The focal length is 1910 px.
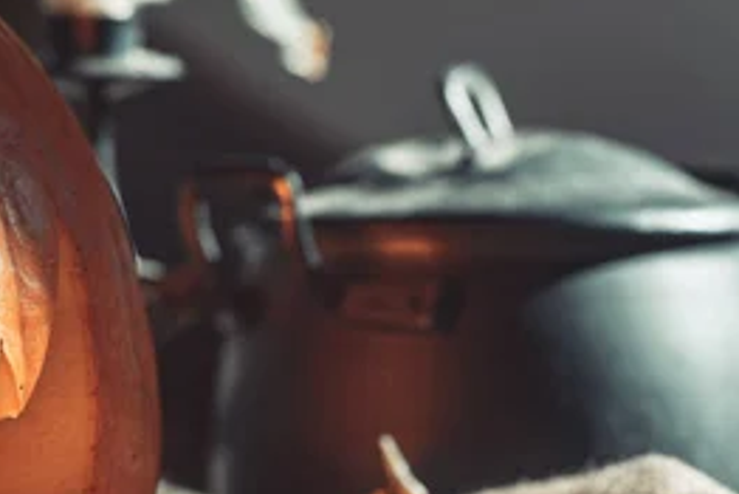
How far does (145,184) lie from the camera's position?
9.32 ft

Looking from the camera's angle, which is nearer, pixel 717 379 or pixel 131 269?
pixel 131 269

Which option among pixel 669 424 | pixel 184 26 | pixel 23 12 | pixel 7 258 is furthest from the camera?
pixel 184 26

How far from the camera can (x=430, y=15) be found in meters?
3.36

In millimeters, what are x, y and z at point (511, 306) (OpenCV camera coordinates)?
(80, 33, 1079)

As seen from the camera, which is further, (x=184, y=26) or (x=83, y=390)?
(x=184, y=26)

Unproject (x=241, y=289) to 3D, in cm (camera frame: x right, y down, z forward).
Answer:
(-8, 2, 112)

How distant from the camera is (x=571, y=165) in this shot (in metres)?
1.15

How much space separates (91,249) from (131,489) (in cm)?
10

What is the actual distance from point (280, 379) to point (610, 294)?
20 centimetres

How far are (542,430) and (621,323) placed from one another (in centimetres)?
8

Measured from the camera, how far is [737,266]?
1152 mm

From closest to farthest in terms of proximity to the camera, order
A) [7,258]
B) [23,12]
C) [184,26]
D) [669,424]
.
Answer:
1. [7,258]
2. [669,424]
3. [23,12]
4. [184,26]

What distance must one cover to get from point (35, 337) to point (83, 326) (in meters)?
0.04

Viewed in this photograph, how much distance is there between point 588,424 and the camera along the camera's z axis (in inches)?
42.2

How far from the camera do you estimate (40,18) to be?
145 centimetres

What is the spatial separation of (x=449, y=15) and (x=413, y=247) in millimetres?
2324

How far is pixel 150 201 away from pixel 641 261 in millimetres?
1792

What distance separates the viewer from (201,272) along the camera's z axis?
1.11 meters

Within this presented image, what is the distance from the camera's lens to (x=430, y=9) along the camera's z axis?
336 centimetres

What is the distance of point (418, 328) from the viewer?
1.09 m

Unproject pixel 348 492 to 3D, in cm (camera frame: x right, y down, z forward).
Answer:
(-1, 14, 109)

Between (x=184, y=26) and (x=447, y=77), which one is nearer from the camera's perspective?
(x=447, y=77)
